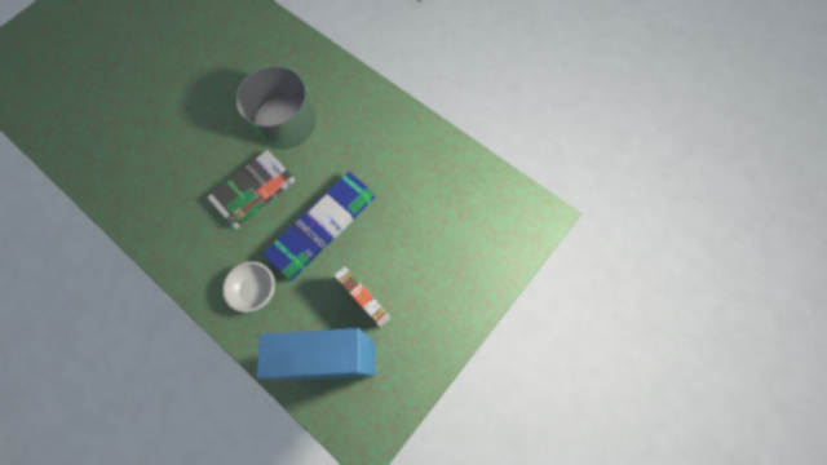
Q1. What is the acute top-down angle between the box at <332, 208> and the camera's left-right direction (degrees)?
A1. 48°

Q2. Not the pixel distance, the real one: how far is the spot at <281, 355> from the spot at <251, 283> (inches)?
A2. 11.3 inches

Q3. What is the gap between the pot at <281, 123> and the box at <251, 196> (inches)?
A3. 0.6 inches

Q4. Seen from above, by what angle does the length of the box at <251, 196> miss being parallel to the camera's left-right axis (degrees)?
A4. 44°

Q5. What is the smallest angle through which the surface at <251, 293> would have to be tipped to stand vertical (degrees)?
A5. 90°

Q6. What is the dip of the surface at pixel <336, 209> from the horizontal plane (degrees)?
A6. 0°

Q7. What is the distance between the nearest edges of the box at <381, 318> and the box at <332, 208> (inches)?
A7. 3.0 inches

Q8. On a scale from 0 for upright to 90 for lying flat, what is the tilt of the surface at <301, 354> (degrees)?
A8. 90°

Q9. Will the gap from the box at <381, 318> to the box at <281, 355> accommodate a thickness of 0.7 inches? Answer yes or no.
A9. yes

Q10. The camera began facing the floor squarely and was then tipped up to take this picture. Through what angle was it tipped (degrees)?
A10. 19°

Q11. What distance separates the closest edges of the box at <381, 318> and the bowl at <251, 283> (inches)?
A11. 4.8 inches

